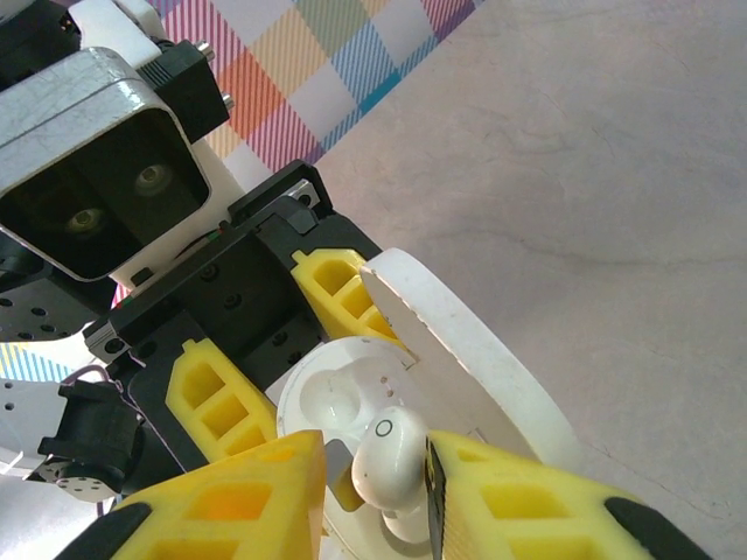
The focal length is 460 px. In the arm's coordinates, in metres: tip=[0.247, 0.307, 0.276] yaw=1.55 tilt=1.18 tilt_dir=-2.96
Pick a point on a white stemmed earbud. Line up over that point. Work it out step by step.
White stemmed earbud: pixel (388, 473)
Going straight down, the gripper lands at: (375, 454)
Offset right in the picture: about 0.003 m
Offset up in the picture: about -0.004 m
Picture right, in the arm's axes = (cos(yaw), sin(yaw)) = (cos(1.55), sin(1.55)) = (0.021, 1.000)
Picture up, in the arm's axes = (-sin(yaw), cos(yaw)) = (-1.000, 0.021)
Move = offset right * picture right + offset up * picture up = 0.003 * (0.021, 1.000) + (-0.004) * (-1.000, 0.021) = (0.004, 0.003) m
New position = tip + move = (0.247, 0.307) + (0.004, 0.003) = (0.251, 0.310) m
Distance to move = sqrt(0.004^2 + 0.003^2) = 0.005 m
Lined up before the move (within 0.02 m)? 0.005 < 0.02, so yes
